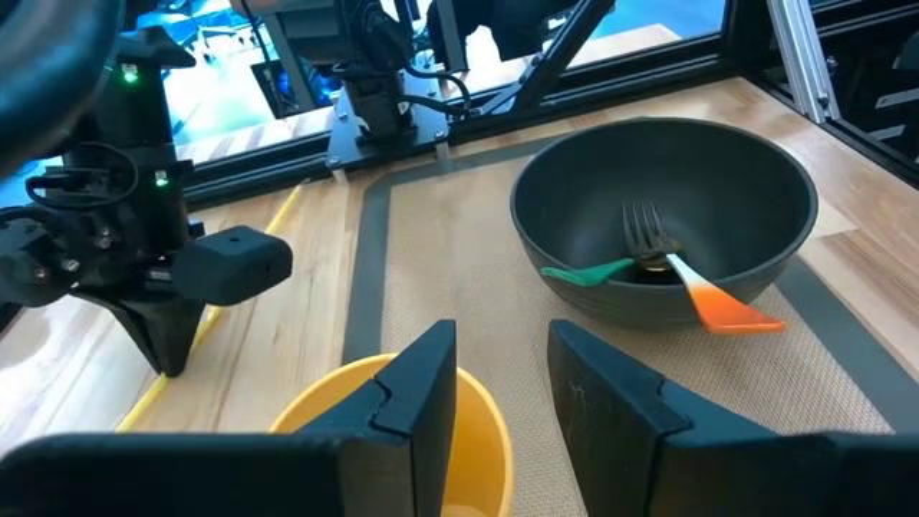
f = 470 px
Compute the distance along the gripper's forward axis from the finger tips to the green-handled spoon. (in centimetres) Just the number.
10.0

What's the left/right, up/down, in/out move that gets the jaws onto the dark bowl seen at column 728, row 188 (centimetres)? Just the number. Use signs: + is right and up and forward.
(14.9, 0.3, 18.0)

Which way is the green-handled spoon, left or right of the gripper jaws?
right

